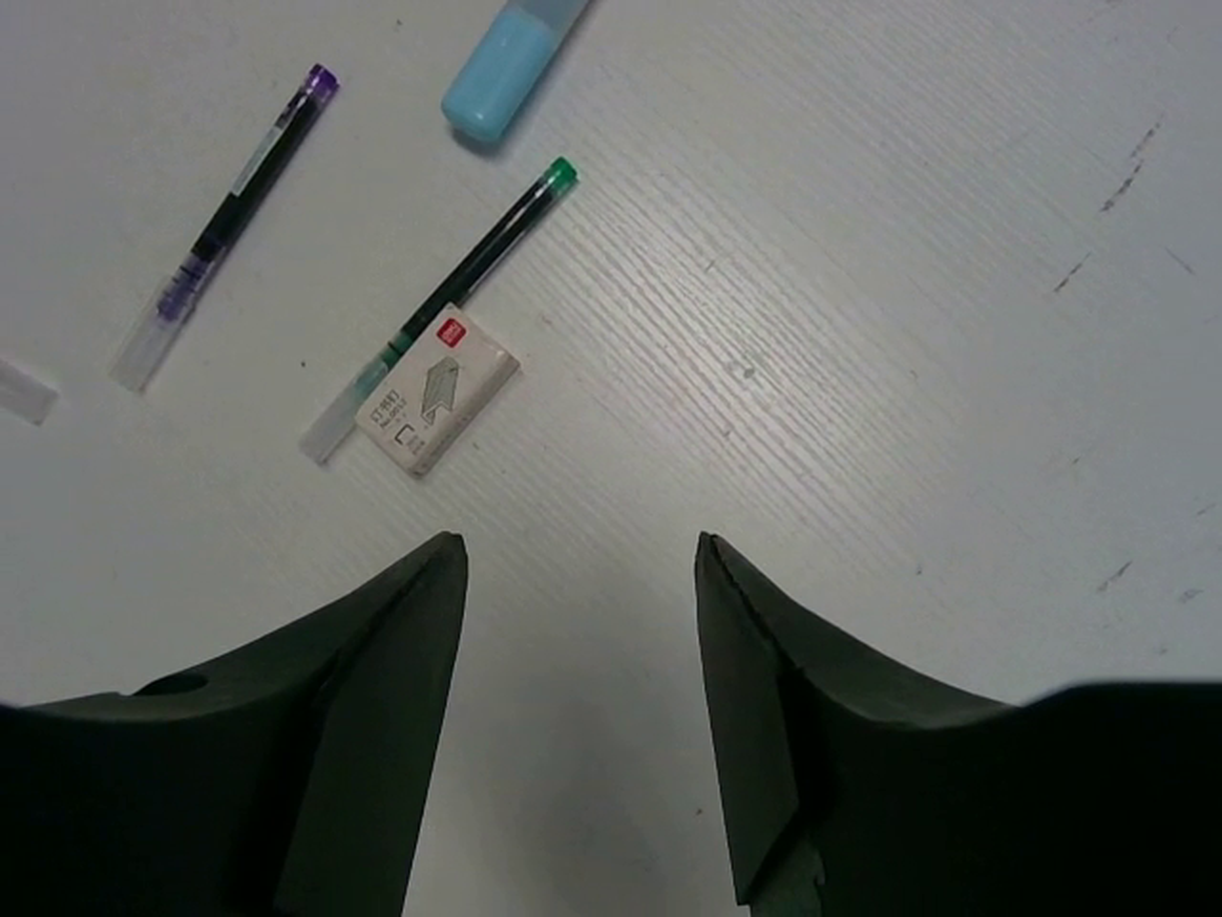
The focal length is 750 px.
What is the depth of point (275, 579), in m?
0.280
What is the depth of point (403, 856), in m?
0.107
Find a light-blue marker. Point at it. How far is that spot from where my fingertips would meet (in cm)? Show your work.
Where the fingertips would meet: pixel (579, 553), depth ≈ 14.9 cm
Light-blue marker: pixel (524, 37), depth ≈ 26.2 cm
Forward = object depth − fingertip depth = 26.2 − 14.9 = 11.3 cm
Right of the fingertips ≈ -2.5 cm
Down from the fingertips ≈ -16.9 cm
Straight-line distance = √(forward² + right² + down²) = √(11.3² + (-2.5)² + (-16.9)²) = 20.5 cm
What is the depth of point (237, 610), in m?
0.281
